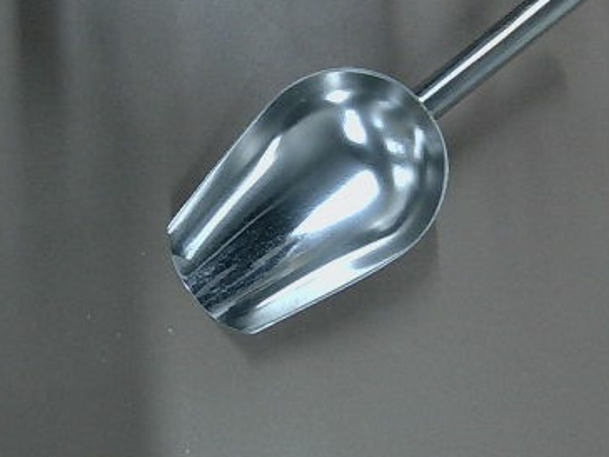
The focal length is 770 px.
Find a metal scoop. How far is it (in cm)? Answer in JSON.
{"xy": [327, 187], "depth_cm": 38.5}
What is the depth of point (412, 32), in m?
0.41
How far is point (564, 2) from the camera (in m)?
0.36
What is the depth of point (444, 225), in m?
0.41
